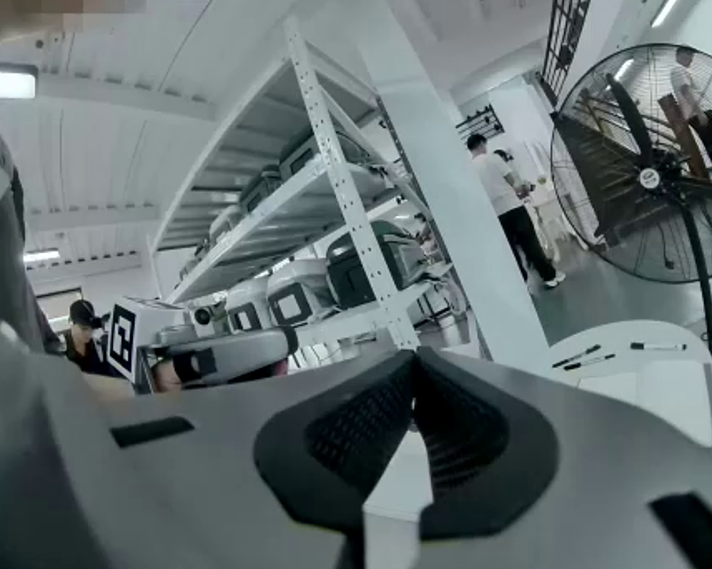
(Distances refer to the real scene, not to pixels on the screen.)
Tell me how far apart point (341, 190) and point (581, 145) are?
820 millimetres

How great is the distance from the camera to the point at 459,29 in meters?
3.212

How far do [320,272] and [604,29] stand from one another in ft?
12.608

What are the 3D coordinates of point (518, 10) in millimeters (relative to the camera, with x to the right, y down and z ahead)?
(3123, -5686, 2469)

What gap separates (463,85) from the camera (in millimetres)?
4281

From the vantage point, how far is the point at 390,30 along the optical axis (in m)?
0.779

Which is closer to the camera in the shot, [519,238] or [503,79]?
[519,238]

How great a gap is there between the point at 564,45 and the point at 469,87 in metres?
2.545

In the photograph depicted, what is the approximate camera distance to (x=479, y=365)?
8.9 centimetres

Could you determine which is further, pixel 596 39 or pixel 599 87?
pixel 596 39

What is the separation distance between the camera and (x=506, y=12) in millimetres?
2600

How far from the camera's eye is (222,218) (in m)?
1.199

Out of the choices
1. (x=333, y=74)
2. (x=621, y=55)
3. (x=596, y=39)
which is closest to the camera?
(x=621, y=55)

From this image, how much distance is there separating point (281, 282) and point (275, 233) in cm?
25.6

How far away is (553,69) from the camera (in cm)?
265.5

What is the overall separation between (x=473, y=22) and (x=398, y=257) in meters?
6.209

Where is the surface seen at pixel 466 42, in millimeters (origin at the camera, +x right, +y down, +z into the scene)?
(2183, -5278, 3461)

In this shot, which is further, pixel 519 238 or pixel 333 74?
pixel 519 238

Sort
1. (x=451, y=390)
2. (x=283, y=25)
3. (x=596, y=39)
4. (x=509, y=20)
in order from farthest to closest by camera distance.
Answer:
(x=509, y=20), (x=596, y=39), (x=283, y=25), (x=451, y=390)

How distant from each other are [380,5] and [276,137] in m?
0.863

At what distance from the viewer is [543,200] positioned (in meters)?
2.248

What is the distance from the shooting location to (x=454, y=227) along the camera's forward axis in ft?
2.865

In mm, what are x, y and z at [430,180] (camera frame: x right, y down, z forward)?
(277, -397, 871)
